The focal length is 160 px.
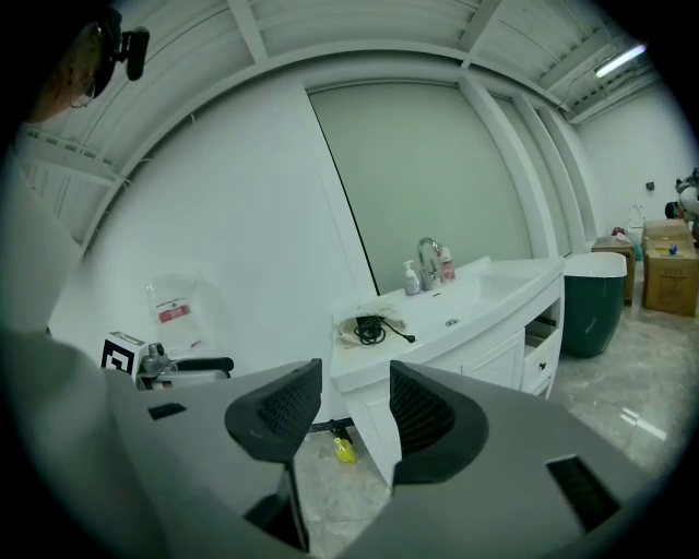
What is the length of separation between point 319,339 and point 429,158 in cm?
145.3

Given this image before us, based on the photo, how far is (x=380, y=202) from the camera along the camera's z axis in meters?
0.997

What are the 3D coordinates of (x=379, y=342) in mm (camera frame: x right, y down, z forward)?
(88, 194, 484)

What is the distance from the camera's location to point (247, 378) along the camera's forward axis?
7.1cm

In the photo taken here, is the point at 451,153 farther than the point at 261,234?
Yes

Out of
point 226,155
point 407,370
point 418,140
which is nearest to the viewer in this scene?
point 407,370

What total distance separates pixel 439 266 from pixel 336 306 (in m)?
0.587

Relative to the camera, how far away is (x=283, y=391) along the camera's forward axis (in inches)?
2.63

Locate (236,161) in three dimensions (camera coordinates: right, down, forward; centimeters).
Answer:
(-72.9, -75.4, 79.3)

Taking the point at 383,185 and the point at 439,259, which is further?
the point at 383,185

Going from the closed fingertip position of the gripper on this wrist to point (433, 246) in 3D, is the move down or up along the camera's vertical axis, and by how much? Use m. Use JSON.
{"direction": "up", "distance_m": 0.199}

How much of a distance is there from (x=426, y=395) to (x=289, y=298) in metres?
0.868

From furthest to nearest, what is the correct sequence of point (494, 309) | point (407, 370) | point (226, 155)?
point (226, 155)
point (494, 309)
point (407, 370)

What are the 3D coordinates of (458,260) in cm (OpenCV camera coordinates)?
(75.1, -13.1, 103.5)

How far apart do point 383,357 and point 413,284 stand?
50.8cm

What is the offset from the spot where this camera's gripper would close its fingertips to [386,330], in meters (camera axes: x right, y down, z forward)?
(0.122, 0.114, 0.413)

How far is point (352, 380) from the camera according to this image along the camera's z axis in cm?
33.9

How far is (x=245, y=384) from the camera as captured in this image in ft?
0.210

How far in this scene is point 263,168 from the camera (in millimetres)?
803

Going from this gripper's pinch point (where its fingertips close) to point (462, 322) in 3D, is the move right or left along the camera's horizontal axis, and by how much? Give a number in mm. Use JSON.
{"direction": "right", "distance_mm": 295}

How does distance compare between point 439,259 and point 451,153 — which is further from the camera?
point 451,153

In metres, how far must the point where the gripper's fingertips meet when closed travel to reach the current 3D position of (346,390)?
0.310

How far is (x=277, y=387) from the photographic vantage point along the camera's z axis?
6.6 centimetres

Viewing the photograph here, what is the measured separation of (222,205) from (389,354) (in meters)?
1.165

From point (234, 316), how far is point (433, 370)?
1077 mm

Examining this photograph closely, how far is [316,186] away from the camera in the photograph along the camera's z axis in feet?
2.689

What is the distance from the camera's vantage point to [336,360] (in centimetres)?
41.2
